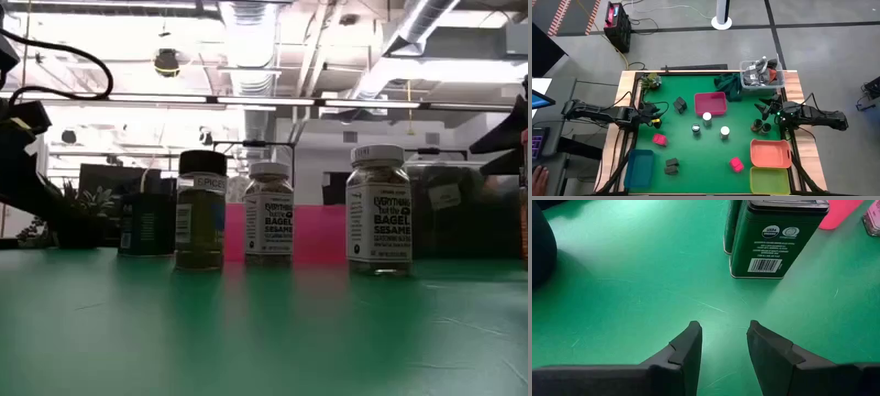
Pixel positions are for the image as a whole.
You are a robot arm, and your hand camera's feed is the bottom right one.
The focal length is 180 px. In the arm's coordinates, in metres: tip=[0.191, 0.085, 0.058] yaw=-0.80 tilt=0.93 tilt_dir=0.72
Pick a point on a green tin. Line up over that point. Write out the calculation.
Green tin: at (771, 238)
Where the gripper would land: (715, 354)
Offset right in the image: about 0.041 m
Offset up in the image: about 0.074 m
Image right, in the arm's axes = (cos(yaw), sin(yaw)) = (cos(-0.80), sin(-0.80)) = (0.697, -0.717)
Image up, in the arm's axes = (-sin(yaw), cos(yaw)) = (0.717, 0.697)
Move = offset right * image right + offset up * image up = 0.041 * (0.697, -0.717) + 0.074 * (0.717, 0.697) = (0.082, 0.022) m
New position = tip + move = (0.191, 0.085) + (0.082, 0.022) = (0.273, 0.107) m
Length of the move = sqrt(0.082^2 + 0.022^2) = 0.085 m
Already lined up (within 0.02 m)? 0.085 >= 0.02, so no
